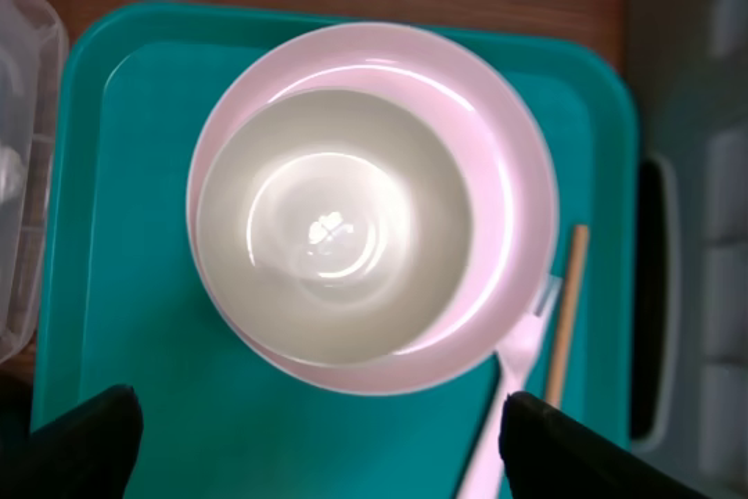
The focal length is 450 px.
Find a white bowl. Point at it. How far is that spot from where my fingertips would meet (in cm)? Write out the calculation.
Where the fingertips would meet: at (317, 410), depth ≈ 9.5 cm
White bowl: at (335, 221), depth ≈ 23.9 cm
Ahead = object depth - fingertip depth = 23.9 - 9.5 = 14.4 cm
Right of the fingertips ≈ 0.8 cm
Down from the fingertips ≈ -4.9 cm
Total distance = √(ahead² + right² + down²) = √(14.4² + 0.8² + (-4.9)²) = 15.2 cm
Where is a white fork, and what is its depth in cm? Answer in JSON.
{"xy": [520, 345], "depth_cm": 24.1}
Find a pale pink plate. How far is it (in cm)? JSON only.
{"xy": [394, 61], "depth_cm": 23.9}
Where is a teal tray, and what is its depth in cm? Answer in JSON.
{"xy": [252, 435], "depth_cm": 23.5}
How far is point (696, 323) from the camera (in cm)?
20.8
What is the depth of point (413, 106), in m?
0.24
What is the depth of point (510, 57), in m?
0.25
